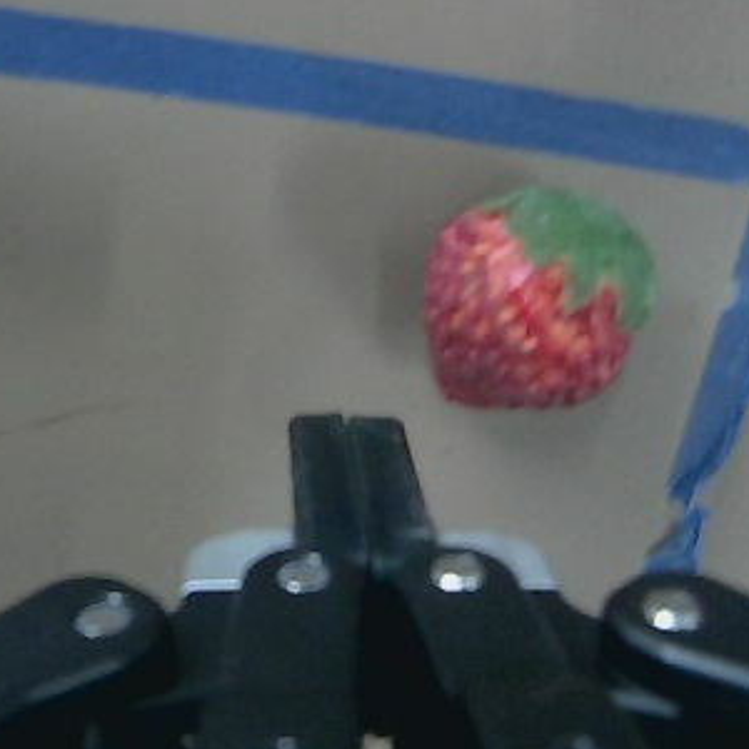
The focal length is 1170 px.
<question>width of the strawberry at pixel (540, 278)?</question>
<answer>3.4 cm.</answer>
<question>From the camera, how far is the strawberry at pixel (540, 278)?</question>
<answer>16.5 cm.</answer>
